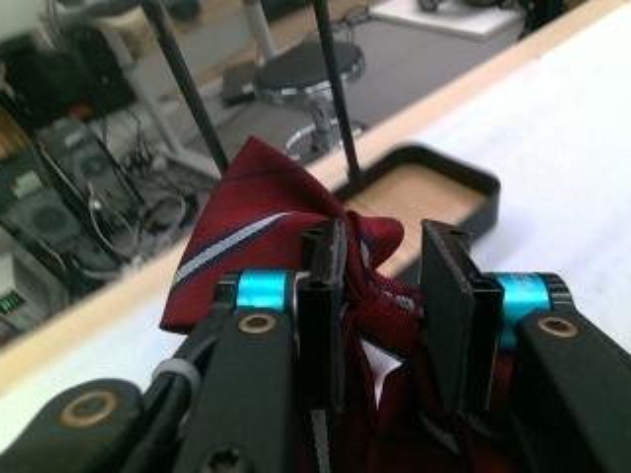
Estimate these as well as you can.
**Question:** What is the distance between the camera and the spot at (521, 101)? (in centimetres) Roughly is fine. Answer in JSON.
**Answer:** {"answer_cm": 39}

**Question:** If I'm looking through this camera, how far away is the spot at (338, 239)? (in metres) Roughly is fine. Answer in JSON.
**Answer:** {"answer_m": 0.10}

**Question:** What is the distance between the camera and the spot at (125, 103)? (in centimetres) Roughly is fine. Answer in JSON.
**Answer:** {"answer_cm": 249}

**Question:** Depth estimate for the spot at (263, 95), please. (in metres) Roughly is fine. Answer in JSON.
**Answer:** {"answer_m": 1.15}

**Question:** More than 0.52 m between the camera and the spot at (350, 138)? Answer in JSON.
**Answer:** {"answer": false}

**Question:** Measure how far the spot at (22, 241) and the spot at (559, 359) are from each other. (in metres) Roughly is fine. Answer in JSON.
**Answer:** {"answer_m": 1.45}

